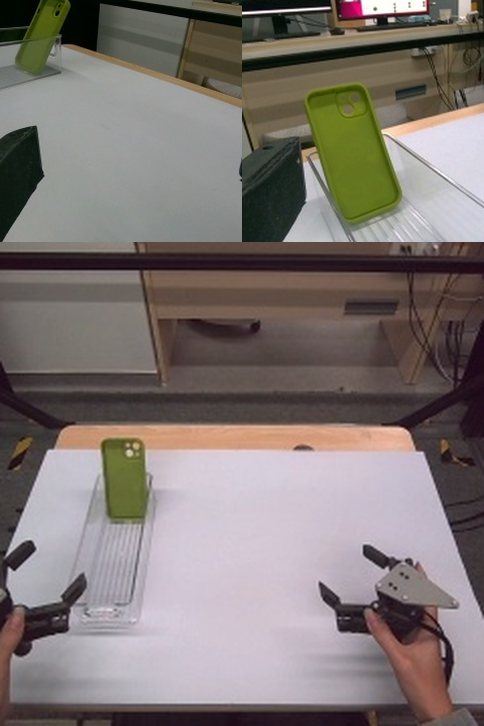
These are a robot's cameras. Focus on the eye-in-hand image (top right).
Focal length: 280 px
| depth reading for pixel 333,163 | 318 millimetres. |
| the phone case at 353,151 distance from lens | 326 millimetres. |
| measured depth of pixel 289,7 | 1726 millimetres. |
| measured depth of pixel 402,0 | 1846 millimetres. |
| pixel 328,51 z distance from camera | 1149 millimetres. |
